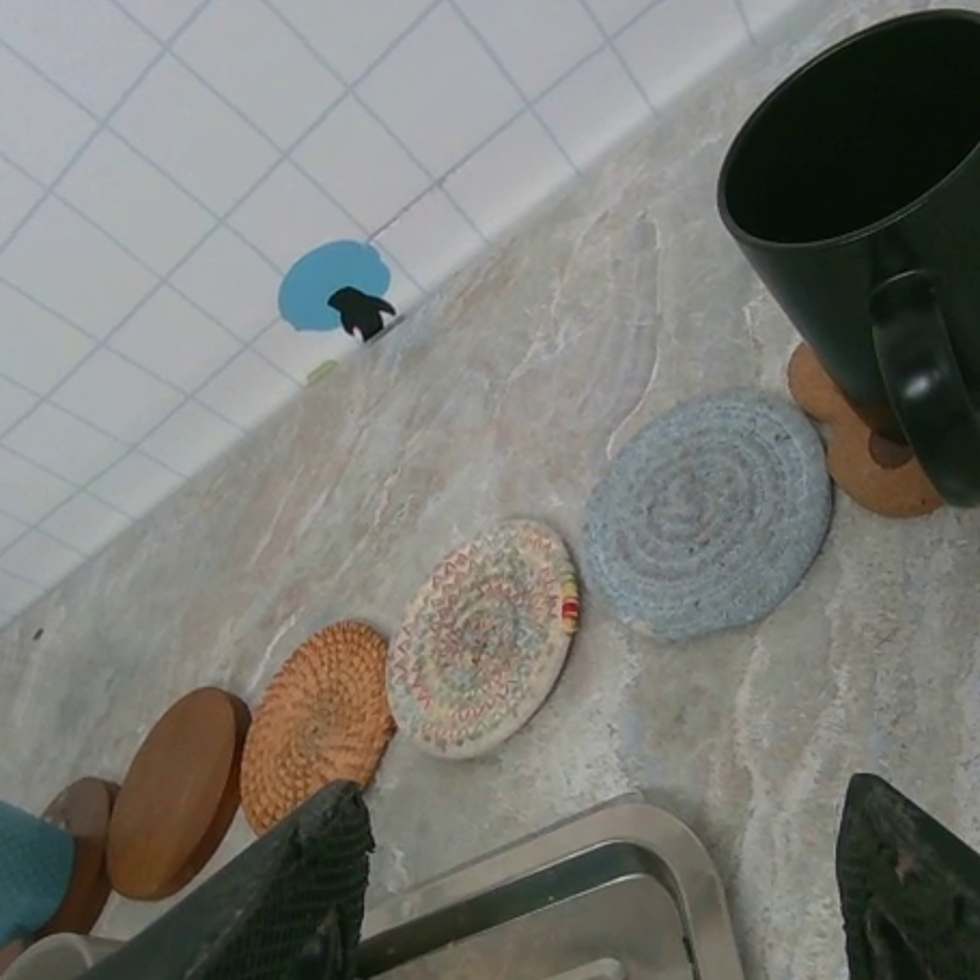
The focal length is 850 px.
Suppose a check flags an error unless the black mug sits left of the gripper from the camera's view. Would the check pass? no
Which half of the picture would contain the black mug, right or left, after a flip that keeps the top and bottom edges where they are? left
